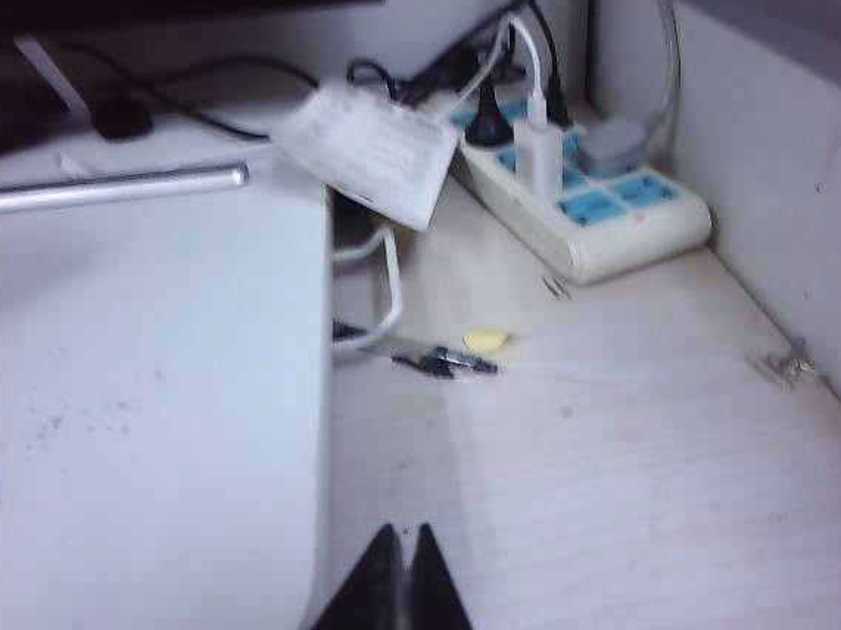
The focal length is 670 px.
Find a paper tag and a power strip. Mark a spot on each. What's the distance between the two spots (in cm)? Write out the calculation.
Paper tag: at (366, 152), depth ~ 42.2 cm
Power strip: at (579, 196), depth ~ 41.5 cm
Difference in the image plane ~ 13.7 cm
Depth difference = 42.2 - 41.5 = 0.7 cm
Distance = sqrt(difference in the image plane**2 + depth difference**2) = sqrt(13.7**2 + 0.7**2) = 13.7 cm
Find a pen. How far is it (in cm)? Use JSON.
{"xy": [447, 359], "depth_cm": 34.5}
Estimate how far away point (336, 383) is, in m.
0.34
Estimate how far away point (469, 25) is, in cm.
58.5
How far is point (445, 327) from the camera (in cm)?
37.0
